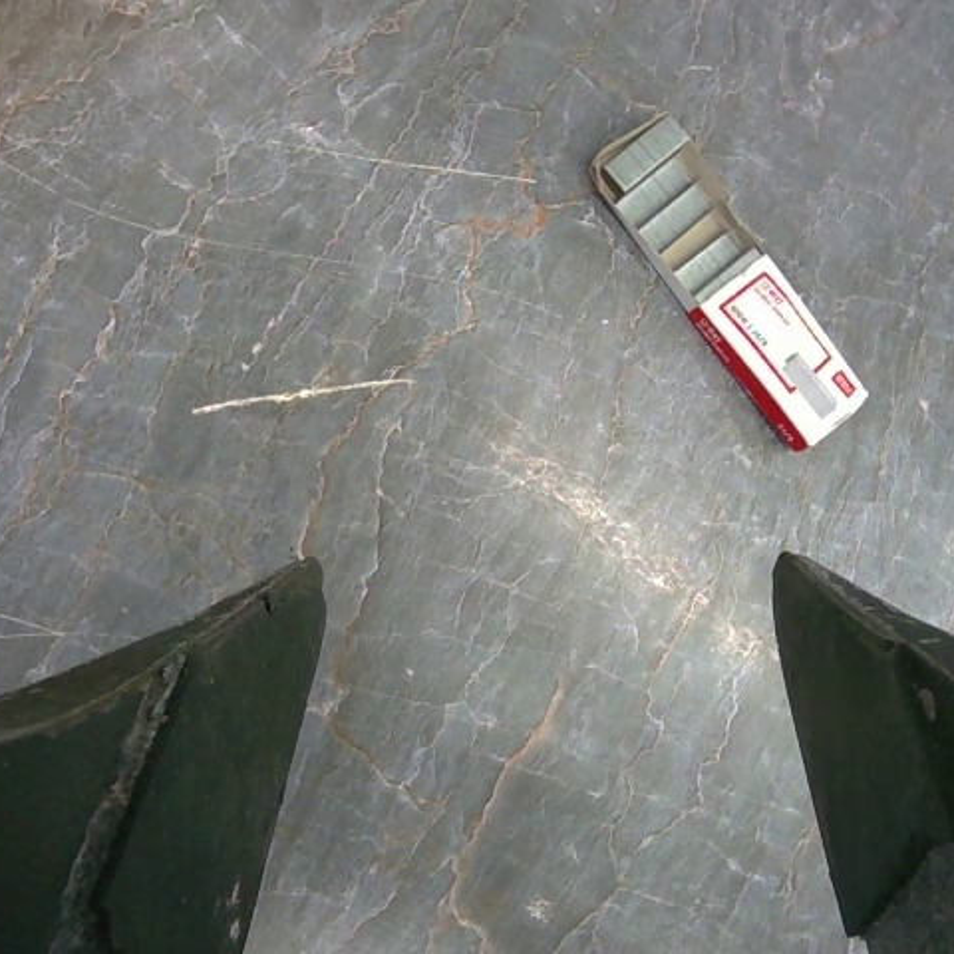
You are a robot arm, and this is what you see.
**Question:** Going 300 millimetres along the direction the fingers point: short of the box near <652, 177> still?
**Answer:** No

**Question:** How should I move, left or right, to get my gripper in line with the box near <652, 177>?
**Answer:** right

